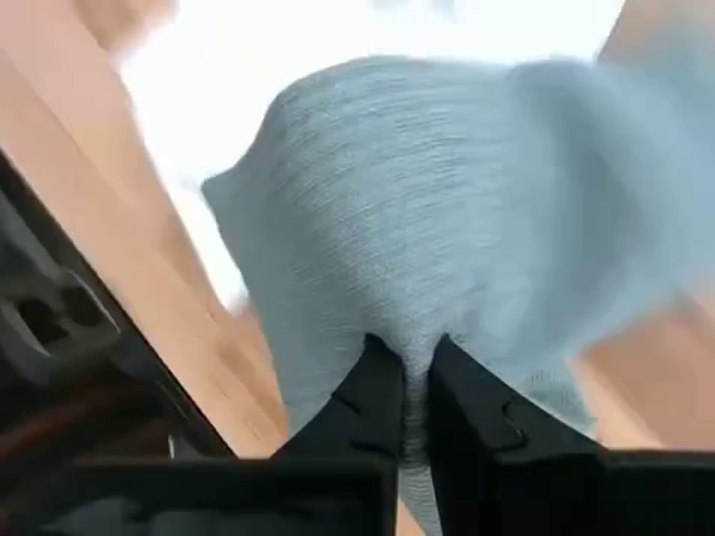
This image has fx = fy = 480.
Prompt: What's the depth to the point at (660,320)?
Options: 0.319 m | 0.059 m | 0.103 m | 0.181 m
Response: 0.181 m

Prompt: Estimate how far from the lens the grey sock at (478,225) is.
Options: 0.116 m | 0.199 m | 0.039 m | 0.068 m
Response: 0.116 m

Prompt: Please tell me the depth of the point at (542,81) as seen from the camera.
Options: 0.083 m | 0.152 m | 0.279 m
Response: 0.152 m

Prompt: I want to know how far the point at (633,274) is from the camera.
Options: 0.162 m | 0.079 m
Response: 0.162 m

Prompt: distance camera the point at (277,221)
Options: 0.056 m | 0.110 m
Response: 0.110 m

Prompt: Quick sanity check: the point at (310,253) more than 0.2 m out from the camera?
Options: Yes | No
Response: No

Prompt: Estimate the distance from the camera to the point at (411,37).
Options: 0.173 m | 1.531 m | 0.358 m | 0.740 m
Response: 0.173 m

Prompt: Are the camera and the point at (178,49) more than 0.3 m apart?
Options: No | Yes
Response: No

